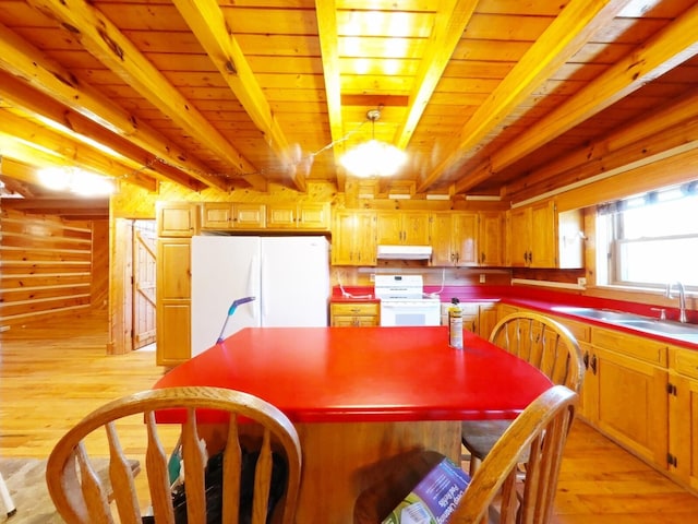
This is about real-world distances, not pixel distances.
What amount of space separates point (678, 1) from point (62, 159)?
482cm

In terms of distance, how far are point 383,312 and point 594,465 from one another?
2007 mm

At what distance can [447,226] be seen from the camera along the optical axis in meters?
3.81

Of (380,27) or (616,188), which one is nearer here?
(380,27)

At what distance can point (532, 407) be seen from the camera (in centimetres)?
54

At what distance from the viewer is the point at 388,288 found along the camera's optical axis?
381cm

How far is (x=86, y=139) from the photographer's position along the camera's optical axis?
254cm

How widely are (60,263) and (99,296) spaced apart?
45.8 inches

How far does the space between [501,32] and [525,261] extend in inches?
106

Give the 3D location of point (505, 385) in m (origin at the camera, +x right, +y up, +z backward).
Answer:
(0.50, -0.40, -0.95)

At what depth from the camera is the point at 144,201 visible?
12.9 feet

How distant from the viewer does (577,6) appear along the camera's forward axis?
1211 mm

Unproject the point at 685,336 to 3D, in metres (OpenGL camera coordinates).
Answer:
(1.96, -0.44, -1.74)

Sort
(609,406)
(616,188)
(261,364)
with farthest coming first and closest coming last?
(616,188)
(609,406)
(261,364)

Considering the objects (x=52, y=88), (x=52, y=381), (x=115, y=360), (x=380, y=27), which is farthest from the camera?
(x=115, y=360)

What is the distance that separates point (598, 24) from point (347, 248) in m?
2.87

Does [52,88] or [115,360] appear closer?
[52,88]

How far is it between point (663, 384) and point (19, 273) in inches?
363

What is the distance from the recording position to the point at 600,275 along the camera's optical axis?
2.79 meters

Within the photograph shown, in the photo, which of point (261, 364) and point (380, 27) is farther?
point (380, 27)

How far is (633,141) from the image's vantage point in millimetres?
2285

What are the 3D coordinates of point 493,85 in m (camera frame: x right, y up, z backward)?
(0.89, 1.08, -1.84)

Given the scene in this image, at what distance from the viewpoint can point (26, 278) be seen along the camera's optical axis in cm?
591
